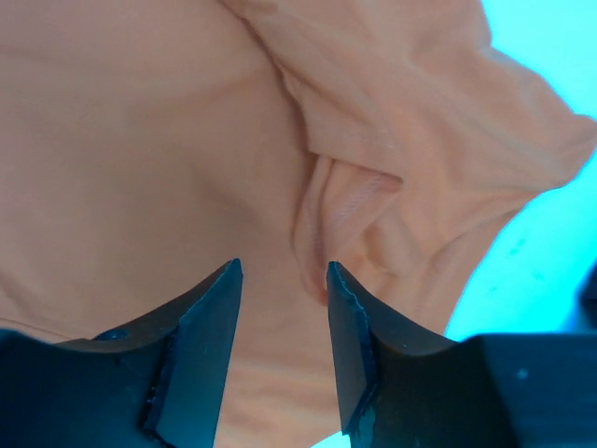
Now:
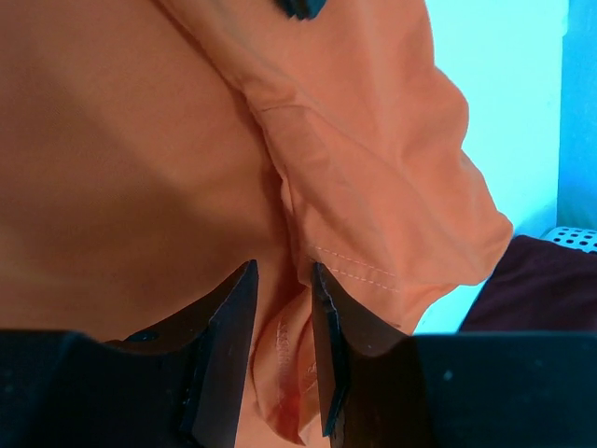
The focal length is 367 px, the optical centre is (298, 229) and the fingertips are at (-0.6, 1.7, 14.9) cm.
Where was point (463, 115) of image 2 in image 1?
[472, 5]
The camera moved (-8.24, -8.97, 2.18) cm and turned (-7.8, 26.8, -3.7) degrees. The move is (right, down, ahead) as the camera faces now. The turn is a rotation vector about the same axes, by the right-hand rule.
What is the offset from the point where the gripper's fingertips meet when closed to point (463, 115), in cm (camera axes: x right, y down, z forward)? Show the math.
Same point in image 1: (472, 5)
Lens distortion: small
With the camera's turn undone = (472, 5) rotated by (7.8, -26.8, 3.7) degrees = (310, -33)
Parallax in x = 310 - 463 = -153 px
Pixels from centre = 310 - 298 = 12 px
Depth = (focal length * move right - pixels from centre * move ahead) / parallax = (367 * (-8.24) - 12 * 2.18) / (-153) = (-3024.08 - 26.16) / (-153) = -3050.24 / (-153) = 19.9 cm
Right of the camera = (x - centre x) * depth / focal length = (463 - 298) * 19.9 / 367 = 8.9 cm
Down from the camera = (y - centre y) * depth / focal length = (115 - 229) * 19.9 / 367 = -6.2 cm
From the fingertips = (right, down, depth) - fingertips = (8.9, -6.2, 19.9) - (-0.6, 1.7, 14.9) = (9.5, -7.9, 5.0) cm
Between the fingers? no
